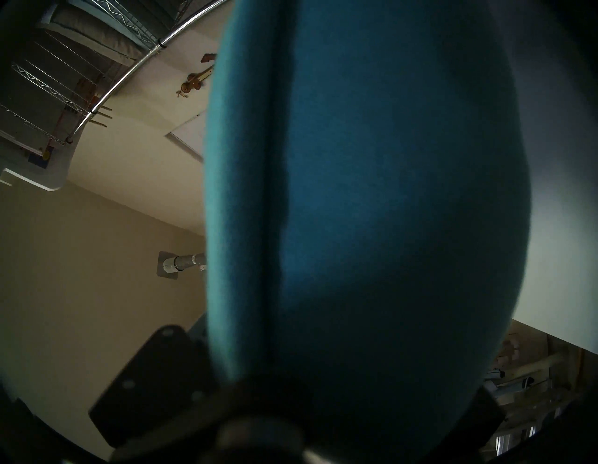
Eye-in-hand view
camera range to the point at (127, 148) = 1.46m.
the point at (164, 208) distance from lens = 2.29m.
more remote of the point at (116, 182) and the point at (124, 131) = The point at (116, 182).
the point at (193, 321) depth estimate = 2.56m.
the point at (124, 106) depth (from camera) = 1.15m.
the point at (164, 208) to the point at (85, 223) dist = 0.76m.
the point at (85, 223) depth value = 1.75m.
